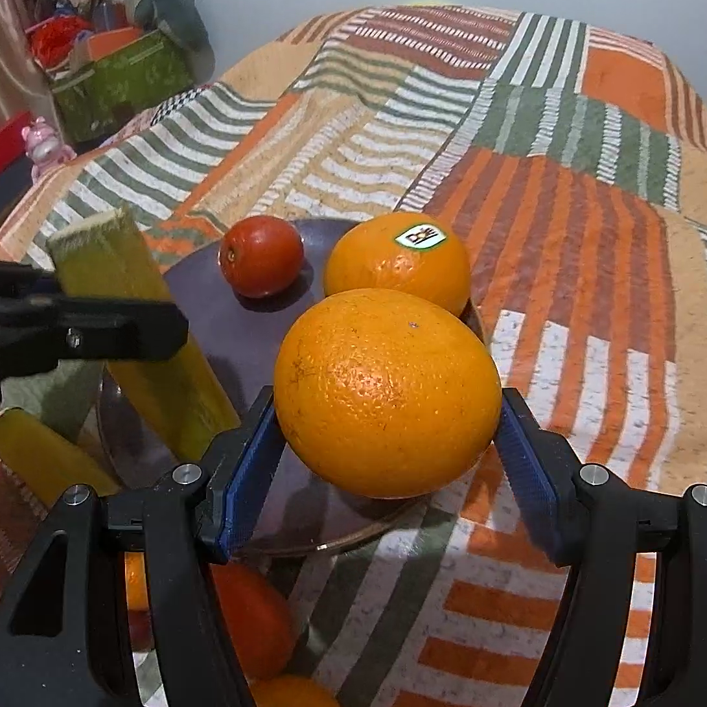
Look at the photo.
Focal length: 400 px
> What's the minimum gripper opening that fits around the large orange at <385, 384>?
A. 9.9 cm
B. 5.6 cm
B. 5.6 cm
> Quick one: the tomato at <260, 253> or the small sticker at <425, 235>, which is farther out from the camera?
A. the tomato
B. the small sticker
A. the tomato
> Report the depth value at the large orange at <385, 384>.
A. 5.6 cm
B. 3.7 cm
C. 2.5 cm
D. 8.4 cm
D. 8.4 cm
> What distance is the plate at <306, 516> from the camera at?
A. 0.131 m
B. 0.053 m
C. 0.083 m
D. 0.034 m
A. 0.131 m
